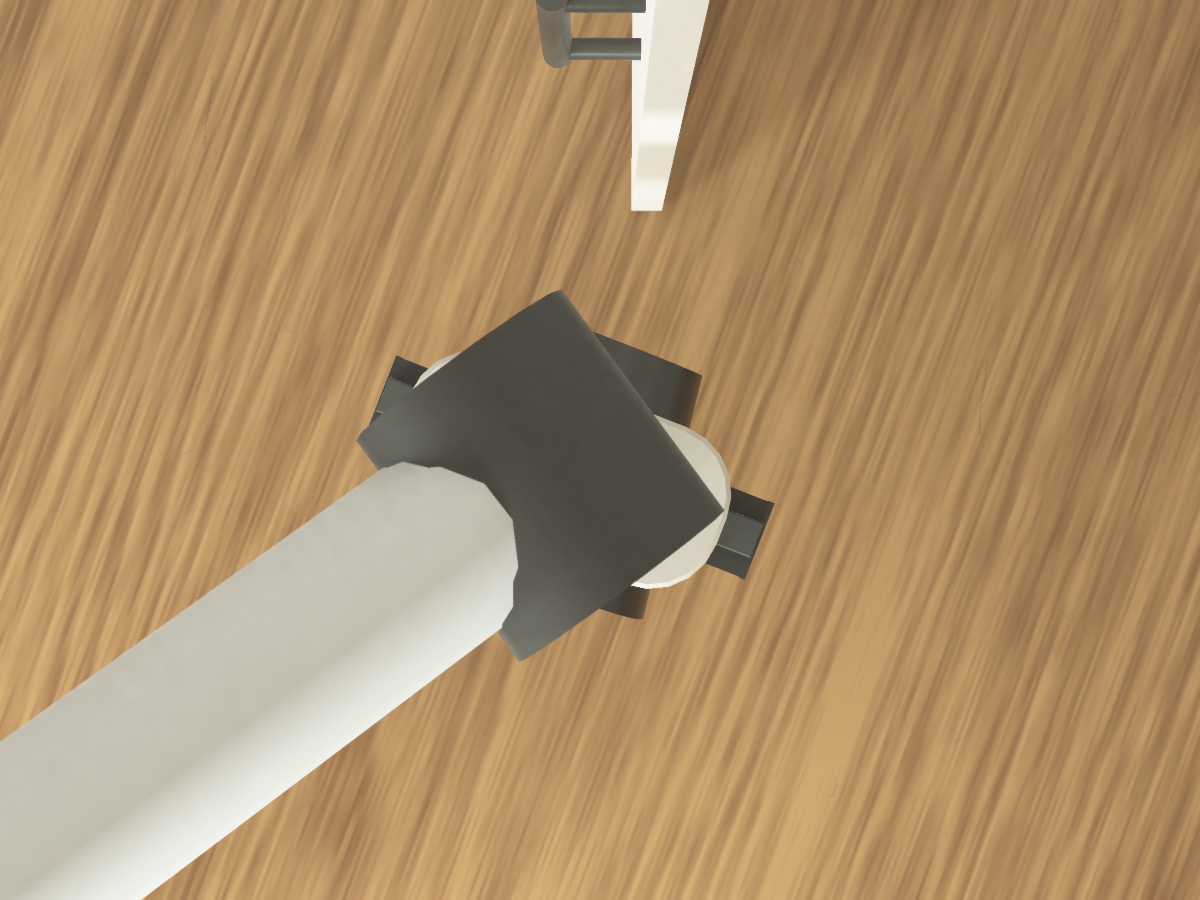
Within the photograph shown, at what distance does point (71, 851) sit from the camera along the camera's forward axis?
62.6cm

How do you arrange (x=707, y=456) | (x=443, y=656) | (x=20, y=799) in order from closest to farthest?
(x=20, y=799), (x=443, y=656), (x=707, y=456)

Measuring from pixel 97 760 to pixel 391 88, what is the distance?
2.142 feet

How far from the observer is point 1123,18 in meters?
1.238

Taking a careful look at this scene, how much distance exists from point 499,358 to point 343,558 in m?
0.064

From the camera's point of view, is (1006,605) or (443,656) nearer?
(443,656)

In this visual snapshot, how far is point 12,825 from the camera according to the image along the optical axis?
2.046 feet

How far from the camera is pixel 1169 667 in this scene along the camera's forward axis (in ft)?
4.051

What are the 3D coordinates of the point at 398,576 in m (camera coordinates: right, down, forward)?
(-0.050, 0.031, 0.659)

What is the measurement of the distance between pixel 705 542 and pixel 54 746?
0.248m

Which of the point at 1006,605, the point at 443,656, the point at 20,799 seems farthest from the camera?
the point at 1006,605

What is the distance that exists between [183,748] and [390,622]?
0.196 feet

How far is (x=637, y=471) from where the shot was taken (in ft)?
2.212

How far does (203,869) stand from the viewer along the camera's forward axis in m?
1.234

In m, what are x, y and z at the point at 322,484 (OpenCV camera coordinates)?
(-0.129, 0.016, 1.236)

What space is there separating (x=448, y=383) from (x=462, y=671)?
580 mm

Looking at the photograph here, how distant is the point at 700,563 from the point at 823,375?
43.1 centimetres

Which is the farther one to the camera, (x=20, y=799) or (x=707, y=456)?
(x=707, y=456)

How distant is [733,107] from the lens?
123.8 cm

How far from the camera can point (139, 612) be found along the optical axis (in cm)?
123.5

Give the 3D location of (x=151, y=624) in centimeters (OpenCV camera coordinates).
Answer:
(-20.8, 8.1, 123.5)

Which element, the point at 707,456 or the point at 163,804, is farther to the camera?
the point at 707,456

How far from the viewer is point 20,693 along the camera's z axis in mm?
1235
